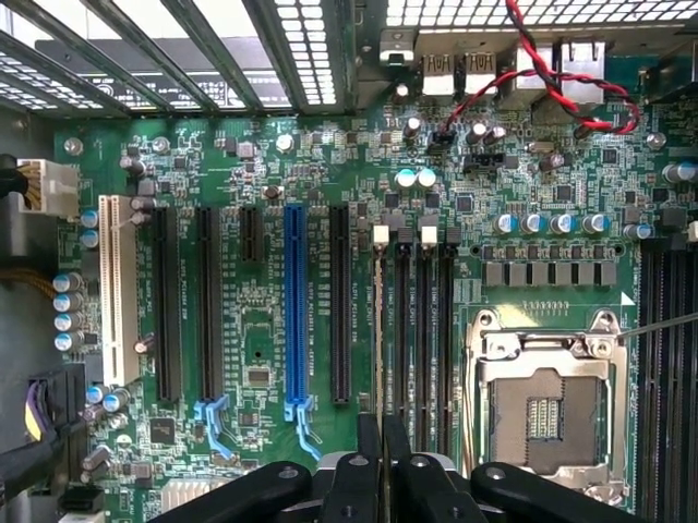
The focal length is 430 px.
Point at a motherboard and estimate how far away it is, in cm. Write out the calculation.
Location: (281, 277)
Endpoints: (61, 312), (639, 298)
Size in the image = √((639 - 61)² + (312 - 298)²) = 578 px
True size ≈ 27.2 cm
Depth = focal length · true size / size in the image = 430 · 27.2 / 578 = 20.2 cm
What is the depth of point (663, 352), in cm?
20.0
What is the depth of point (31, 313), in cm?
19.4
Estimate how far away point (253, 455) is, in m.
0.207
